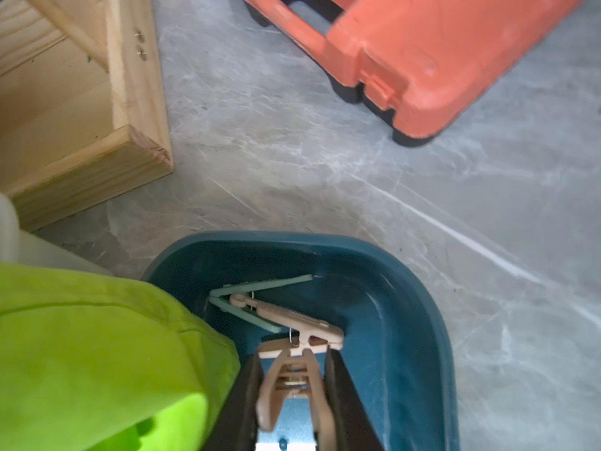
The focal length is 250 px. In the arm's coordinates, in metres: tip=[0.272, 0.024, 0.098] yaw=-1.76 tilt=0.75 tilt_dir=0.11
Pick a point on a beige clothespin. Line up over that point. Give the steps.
Beige clothespin: pixel (291, 390)
Where the gripper would land: (294, 371)
Offset right in the image ~ 0.000 m
Offset up in the image ~ -0.005 m
Image right, in the arm's axes = (cos(yaw), sin(yaw)) = (cos(-1.76), sin(-1.76)) = (-0.188, -0.982)
Image up, in the arm's axes = (-sin(yaw), cos(yaw)) = (0.982, -0.188)
Move = offset right * image right + offset up * image up = 0.000 * (-0.188, -0.982) + (-0.005) * (0.982, -0.188) = (-0.005, 0.001) m
Goal = tip + move = (0.272, 0.024) + (-0.005, 0.001) = (0.267, 0.025) m
Length of the move = sqrt((-0.005)**2 + 0.001**2) = 0.005 m
Already lined up (within 0.02 m)? 0.005 < 0.02, so yes
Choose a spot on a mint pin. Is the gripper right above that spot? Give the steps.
Mint pin: pixel (246, 288)
Where the gripper would land: (294, 371)
Offset right in the image ~ -0.052 m
Offset up in the image ~ 0.029 m
Image right, in the arm's axes = (cos(yaw), sin(yaw)) = (cos(-1.76), sin(-1.76)) = (-0.188, -0.982)
Image up, in the arm's axes = (-sin(yaw), cos(yaw)) = (0.982, -0.188)
Move = offset right * image right + offset up * image up = -0.052 * (-0.188, -0.982) + 0.029 * (0.982, -0.188) = (0.038, 0.046) m
Goal = tip + move = (0.272, 0.024) + (0.038, 0.046) = (0.310, 0.070) m
Length of the move = sqrt(0.038**2 + 0.046**2) = 0.060 m
Lined up (within 0.02 m)? 0.060 >= 0.02, so no
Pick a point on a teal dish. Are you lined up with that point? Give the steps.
Teal dish: pixel (409, 312)
Where the gripper would land: (294, 371)
Offset right in the image ~ 0.051 m
Offset up in the image ~ 0.018 m
Image right, in the arm's axes = (cos(yaw), sin(yaw)) = (cos(-1.76), sin(-1.76)) = (-0.188, -0.982)
Image up, in the arm's axes = (-sin(yaw), cos(yaw)) = (0.982, -0.188)
Move = offset right * image right + offset up * image up = 0.051 * (-0.188, -0.982) + 0.018 * (0.982, -0.188) = (0.008, -0.053) m
Goal = tip + move = (0.272, 0.024) + (0.008, -0.053) = (0.280, -0.029) m
Length of the move = sqrt(0.008**2 + (-0.053)**2) = 0.054 m
Lined up (within 0.02 m)? 0.054 >= 0.02, so no
